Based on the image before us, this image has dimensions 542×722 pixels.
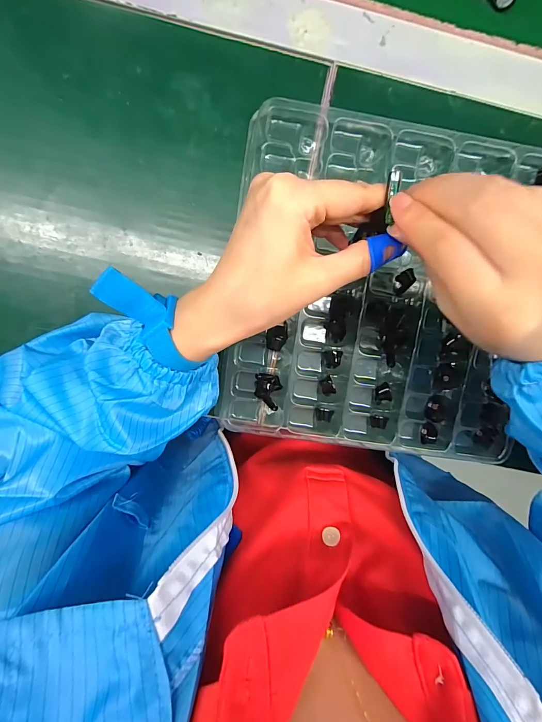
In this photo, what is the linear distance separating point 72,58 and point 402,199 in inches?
10.87

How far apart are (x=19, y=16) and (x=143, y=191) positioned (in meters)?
0.146

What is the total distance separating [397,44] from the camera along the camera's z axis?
26.9 cm

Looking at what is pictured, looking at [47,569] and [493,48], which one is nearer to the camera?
[47,569]

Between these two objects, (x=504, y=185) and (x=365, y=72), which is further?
(x=365, y=72)

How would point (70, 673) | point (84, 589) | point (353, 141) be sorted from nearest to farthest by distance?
point (70, 673) → point (84, 589) → point (353, 141)

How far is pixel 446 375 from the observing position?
0.958 feet

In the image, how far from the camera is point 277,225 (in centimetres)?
16.5

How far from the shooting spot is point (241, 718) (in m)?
0.137

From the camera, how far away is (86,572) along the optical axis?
0.195m

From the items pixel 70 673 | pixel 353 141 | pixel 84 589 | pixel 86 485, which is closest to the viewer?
pixel 70 673

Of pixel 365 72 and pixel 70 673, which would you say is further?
pixel 365 72

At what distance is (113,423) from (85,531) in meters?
0.074

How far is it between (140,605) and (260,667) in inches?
2.30

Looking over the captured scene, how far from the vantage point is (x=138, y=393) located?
0.213m

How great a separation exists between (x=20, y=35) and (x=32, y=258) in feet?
0.522

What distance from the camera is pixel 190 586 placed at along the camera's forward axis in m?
0.166

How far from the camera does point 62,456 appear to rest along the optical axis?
221 mm

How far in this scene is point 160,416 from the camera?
231 millimetres

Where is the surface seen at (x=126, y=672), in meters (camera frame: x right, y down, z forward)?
(-0.060, 0.130, 0.144)

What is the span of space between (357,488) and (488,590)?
0.325ft

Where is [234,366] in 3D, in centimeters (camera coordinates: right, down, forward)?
(-3.0, 0.5, 27.7)

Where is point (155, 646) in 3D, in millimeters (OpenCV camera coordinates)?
(-50, 122, 147)
